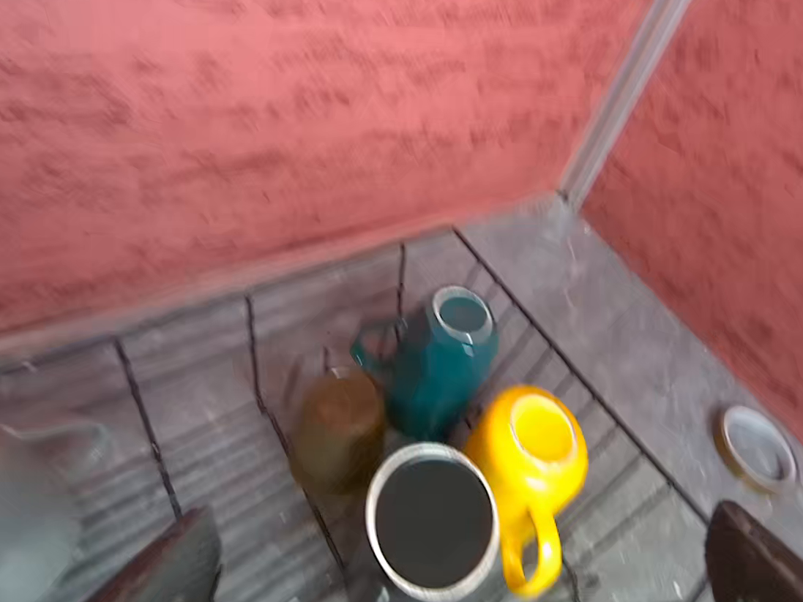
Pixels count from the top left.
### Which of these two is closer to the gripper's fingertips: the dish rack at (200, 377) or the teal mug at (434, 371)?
teal mug

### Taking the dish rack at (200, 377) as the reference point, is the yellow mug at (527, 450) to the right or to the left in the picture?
right

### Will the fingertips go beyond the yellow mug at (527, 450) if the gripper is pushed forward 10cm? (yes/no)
No.

